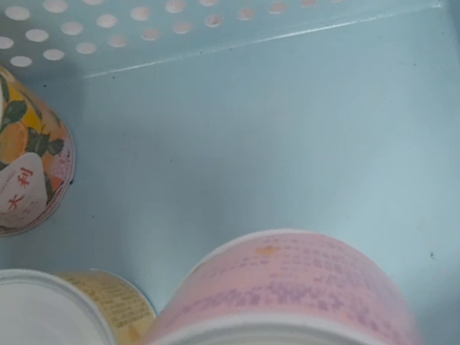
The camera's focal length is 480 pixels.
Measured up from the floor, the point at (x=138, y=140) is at 0.0 cm.
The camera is 23.2 cm above the floor.
